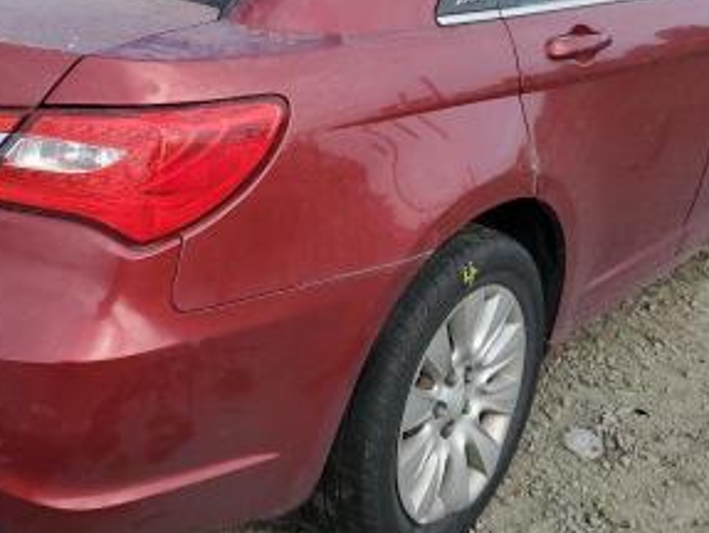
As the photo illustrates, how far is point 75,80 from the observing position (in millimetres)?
2065

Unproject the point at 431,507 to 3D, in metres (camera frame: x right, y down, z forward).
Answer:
(0.16, 0.51, 2.89)

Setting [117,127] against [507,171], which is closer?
[117,127]

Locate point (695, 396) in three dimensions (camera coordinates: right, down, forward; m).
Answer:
(0.96, 0.36, 3.88)

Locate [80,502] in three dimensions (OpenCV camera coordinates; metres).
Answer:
(-0.44, 0.38, 2.16)

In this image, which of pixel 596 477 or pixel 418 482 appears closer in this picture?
pixel 418 482

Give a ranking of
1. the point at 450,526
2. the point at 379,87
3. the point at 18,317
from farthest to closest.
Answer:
the point at 450,526 → the point at 379,87 → the point at 18,317

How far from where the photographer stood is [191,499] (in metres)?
2.30

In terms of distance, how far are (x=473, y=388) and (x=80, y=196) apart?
1170 mm

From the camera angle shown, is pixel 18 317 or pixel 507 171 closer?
pixel 18 317

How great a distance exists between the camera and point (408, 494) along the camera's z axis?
2.80 m

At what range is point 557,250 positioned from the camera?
3.16 metres

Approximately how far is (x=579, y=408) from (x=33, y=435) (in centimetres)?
201

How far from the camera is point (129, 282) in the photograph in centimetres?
208

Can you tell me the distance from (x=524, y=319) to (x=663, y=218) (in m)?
0.79

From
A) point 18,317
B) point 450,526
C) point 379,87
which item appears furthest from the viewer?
point 450,526

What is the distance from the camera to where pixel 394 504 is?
108 inches

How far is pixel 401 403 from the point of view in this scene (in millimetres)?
2625

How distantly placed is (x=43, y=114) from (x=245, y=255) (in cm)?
41

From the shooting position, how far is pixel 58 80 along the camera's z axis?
2.06m

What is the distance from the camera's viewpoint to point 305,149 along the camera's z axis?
2.28m

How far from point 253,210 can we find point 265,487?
0.54 metres

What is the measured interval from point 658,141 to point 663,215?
10.8 inches
